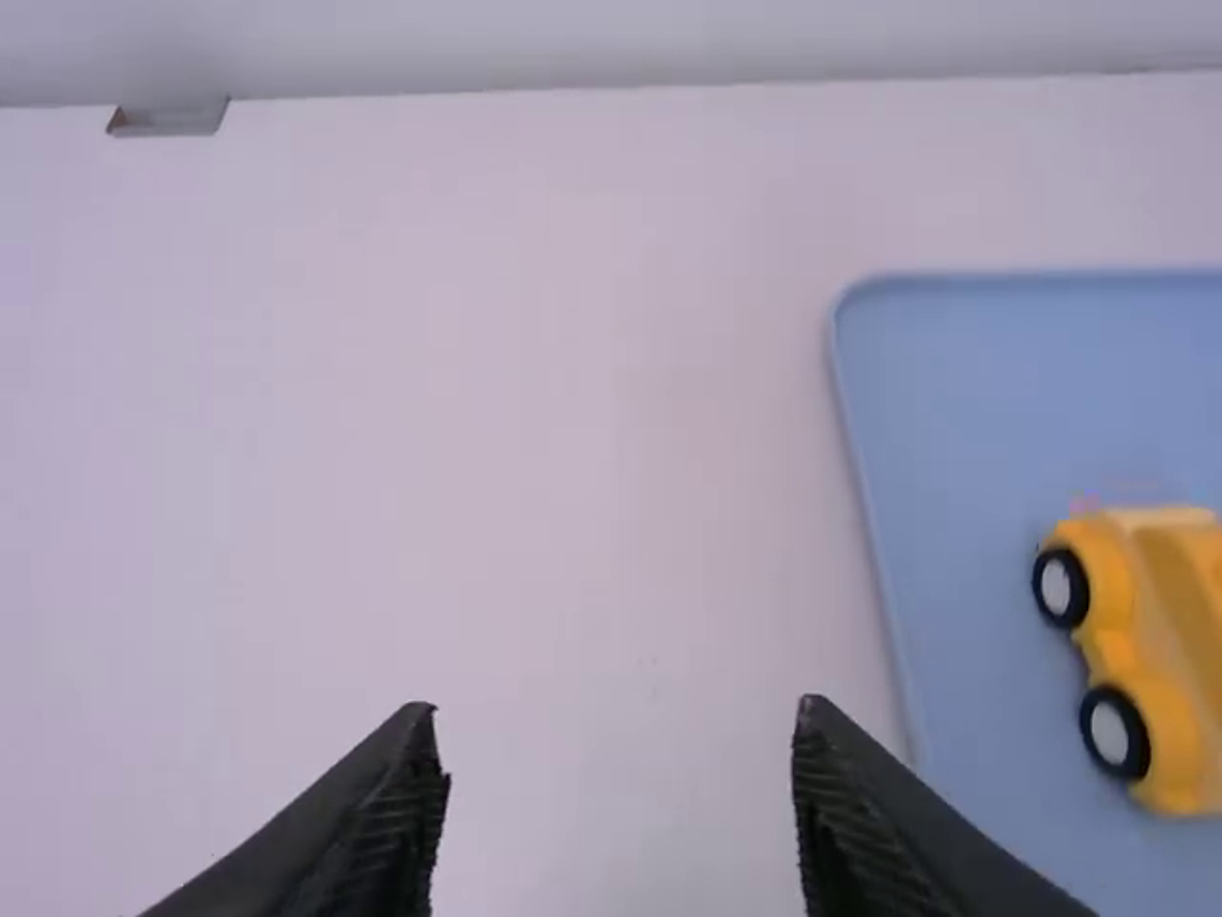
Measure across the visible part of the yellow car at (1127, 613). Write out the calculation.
Real size ≈ 8.5 cm
Edge pixels: (1127, 509), (1127, 784)
Size in the image = 784 − 509 = 275 px
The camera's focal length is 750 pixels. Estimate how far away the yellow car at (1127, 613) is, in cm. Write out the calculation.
Distance from the camera = focal length × real size / size in the image = 750 × 8.5 / 275 = 23.2 cm
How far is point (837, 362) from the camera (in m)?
0.322
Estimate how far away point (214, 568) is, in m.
0.281
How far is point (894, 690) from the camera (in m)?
0.254
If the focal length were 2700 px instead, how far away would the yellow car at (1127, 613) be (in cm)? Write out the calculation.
Distance from the camera = focal length × real size / size in the image = 2700 × 8.5 / 275 = 83.5 cm
